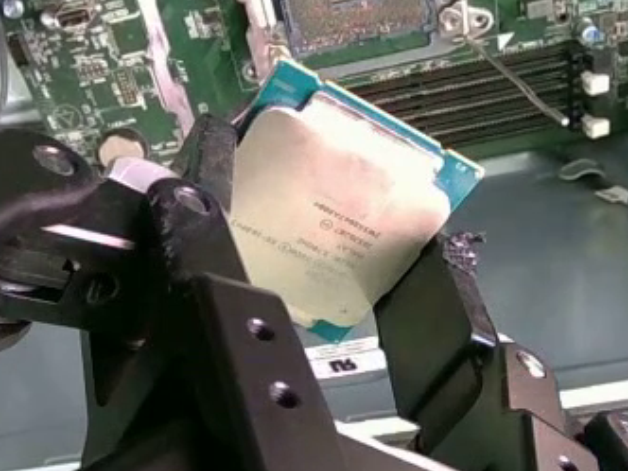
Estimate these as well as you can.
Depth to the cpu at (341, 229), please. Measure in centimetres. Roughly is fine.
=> That's 15 centimeters.
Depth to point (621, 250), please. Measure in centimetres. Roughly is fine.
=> That's 28 centimeters.
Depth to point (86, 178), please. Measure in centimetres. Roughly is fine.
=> That's 10 centimeters.
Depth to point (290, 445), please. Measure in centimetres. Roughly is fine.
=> That's 7 centimeters.
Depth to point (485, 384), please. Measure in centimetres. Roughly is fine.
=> That's 12 centimeters.
